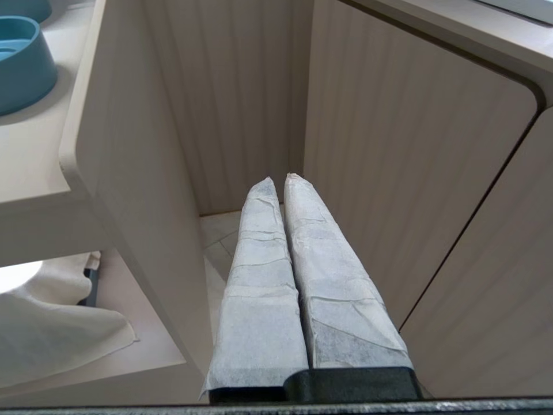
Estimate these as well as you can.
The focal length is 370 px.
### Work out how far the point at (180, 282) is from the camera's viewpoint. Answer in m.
0.651 m

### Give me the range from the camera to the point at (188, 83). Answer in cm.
95.9 cm

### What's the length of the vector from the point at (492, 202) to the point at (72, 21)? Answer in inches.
25.4 in

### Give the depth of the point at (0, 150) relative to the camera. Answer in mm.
319 mm

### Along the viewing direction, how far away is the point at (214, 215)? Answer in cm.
134.8 cm

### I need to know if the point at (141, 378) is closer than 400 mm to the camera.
No

